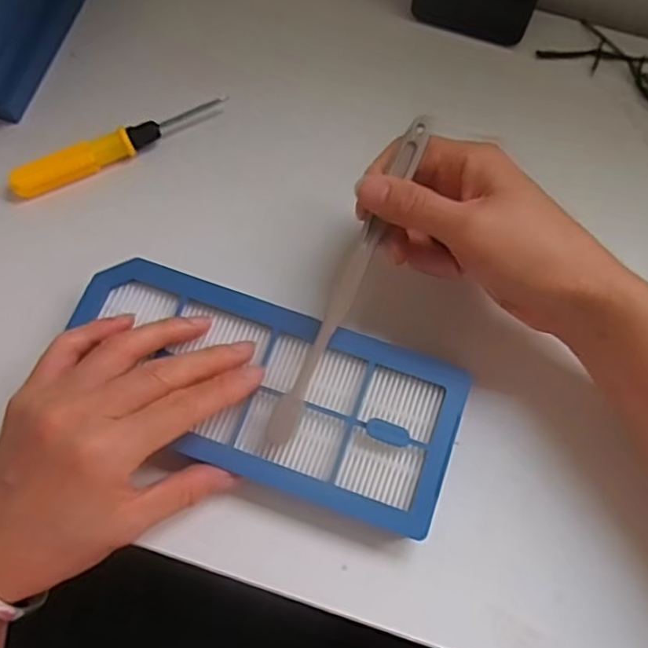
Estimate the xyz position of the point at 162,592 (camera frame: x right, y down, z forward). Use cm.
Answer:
(-12.5, 20.9, 48.3)

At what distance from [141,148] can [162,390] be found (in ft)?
0.538

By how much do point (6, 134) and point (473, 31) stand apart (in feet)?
1.002

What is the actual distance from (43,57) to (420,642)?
1.321 feet

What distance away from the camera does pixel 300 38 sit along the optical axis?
41.1 centimetres

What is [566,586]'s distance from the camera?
0.991 ft

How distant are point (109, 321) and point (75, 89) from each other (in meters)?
0.175

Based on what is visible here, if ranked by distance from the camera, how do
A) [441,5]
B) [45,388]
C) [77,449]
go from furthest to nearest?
[441,5] > [45,388] > [77,449]

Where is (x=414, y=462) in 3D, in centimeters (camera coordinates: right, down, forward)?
(4.5, 6.9, 30.8)

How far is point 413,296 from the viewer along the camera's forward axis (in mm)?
326

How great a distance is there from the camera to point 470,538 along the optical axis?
1.013 ft

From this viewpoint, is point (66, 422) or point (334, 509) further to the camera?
point (334, 509)

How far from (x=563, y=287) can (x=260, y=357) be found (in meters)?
0.153

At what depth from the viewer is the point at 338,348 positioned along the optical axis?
319 millimetres

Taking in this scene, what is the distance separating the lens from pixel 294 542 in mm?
309

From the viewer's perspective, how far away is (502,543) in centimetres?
30.8

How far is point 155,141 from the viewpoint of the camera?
0.375 meters

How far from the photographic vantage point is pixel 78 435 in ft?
0.881

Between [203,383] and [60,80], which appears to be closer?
[203,383]

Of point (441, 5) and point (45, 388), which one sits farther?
point (441, 5)

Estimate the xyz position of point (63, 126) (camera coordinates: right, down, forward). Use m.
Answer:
(-0.164, -0.124, 0.388)

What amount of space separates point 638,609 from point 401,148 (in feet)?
0.825

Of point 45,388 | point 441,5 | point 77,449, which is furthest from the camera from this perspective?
point 441,5
